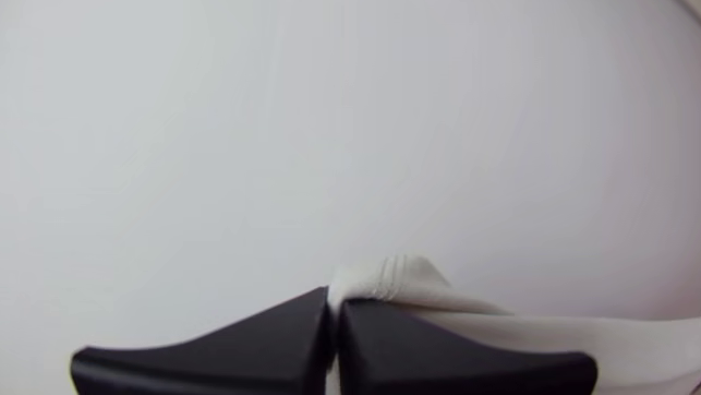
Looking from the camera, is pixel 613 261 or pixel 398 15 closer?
pixel 398 15

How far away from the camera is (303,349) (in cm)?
5.6

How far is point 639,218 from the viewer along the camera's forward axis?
0.53 meters

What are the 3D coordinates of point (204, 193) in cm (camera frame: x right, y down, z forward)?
(-16.7, -0.4, 41.1)

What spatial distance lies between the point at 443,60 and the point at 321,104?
0.17 meters

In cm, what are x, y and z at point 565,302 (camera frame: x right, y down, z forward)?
(35.0, 17.0, 52.4)

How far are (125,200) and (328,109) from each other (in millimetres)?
266

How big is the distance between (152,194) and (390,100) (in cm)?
30.5

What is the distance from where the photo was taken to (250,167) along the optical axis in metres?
0.42

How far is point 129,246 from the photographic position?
0.40m

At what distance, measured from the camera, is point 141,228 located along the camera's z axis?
1.313 feet

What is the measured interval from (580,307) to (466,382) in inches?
25.00

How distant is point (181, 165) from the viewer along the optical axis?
0.40 m

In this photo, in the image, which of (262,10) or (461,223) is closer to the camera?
(262,10)

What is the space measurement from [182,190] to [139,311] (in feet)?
0.56

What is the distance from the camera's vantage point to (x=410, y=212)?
0.46 meters

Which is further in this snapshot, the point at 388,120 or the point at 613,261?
the point at 613,261

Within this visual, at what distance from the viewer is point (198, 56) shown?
0.40 m

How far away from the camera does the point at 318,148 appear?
43.0cm

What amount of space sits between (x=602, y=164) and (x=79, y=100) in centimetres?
75.3

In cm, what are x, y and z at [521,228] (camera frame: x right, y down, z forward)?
(23.9, 4.3, 48.8)
